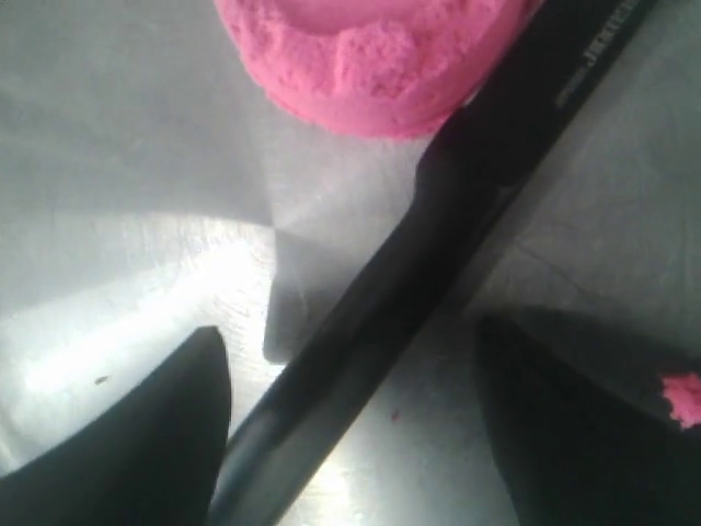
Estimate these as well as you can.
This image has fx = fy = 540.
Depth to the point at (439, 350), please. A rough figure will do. approx. 13 centimeters
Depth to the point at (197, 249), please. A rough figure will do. approx. 15 centimeters
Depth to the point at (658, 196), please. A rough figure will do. approx. 12 centimeters
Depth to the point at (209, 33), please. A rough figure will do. approx. 15 centimeters
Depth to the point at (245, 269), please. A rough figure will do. approx. 15 centimeters
